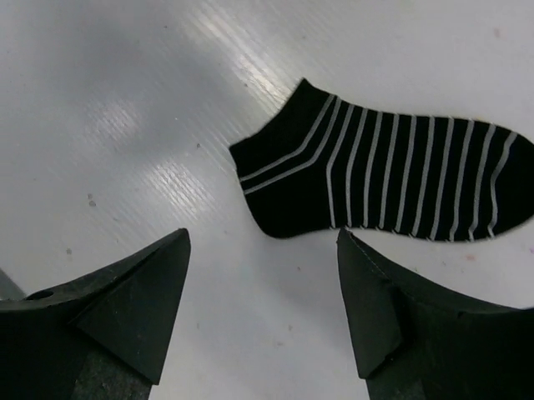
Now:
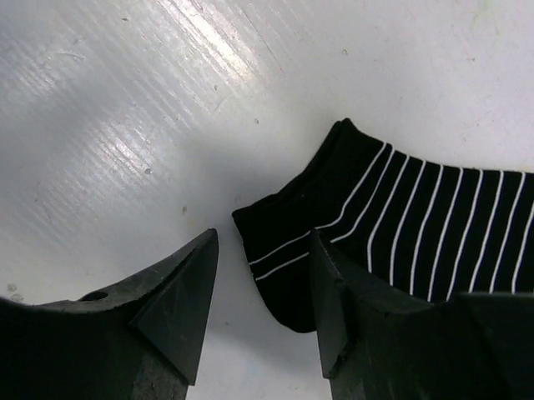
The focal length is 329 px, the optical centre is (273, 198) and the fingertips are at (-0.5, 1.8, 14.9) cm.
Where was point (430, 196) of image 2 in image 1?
[373, 134]
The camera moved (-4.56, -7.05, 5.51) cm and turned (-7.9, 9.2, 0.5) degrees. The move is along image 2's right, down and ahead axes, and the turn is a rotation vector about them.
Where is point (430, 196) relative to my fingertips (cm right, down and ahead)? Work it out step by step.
Same point in image 1: (373, 134)
Lens distortion: small
Corrected for the turn = (373, 134) rotated by (7.9, -9.2, -0.5) degrees = (319, 88)
Disparity in x = 319 − 430 = -111 px
Pixels from centre = 319 − 273 = 46 px
Depth = (focal length × move right − pixels from centre × move ahead) / disparity = (329 × (-4.56) − 46 × 5.51) / (-111) = (-1500.24 − 253.46) / (-111) = -1753.7 / (-111) = 15.8 cm
Right of the camera = (x − centre x) × depth / focal length = (430 − 273) × 15.8 / 329 = 7.5 cm
Down from the camera = (y − centre y) × depth / focal length = (196 − 198) × 15.8 / 329 = -0.1 cm
From the fingertips = (right, down, depth) − fingertips = (7.5, -0.1, 15.8) − (-0.5, 1.8, 14.9) = (8.0, -1.9, 0.9) cm
Between the fingers? no
